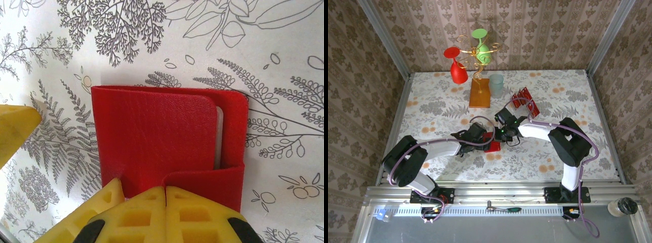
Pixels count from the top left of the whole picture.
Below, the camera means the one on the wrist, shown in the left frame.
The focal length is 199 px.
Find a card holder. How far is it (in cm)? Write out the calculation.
Location: (152, 131)
Opposite edges: (163, 186), (170, 88)
Size in pixels = √((170 - 163)² + (186 - 88)²) = 98 px
Actual size ≈ 4.7 cm
Depth = focal length × actual size / size in pixels = 199 × 4.7 / 98 = 9.5 cm
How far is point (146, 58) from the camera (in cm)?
10.2
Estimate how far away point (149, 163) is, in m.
0.099
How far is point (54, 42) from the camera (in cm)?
13.6
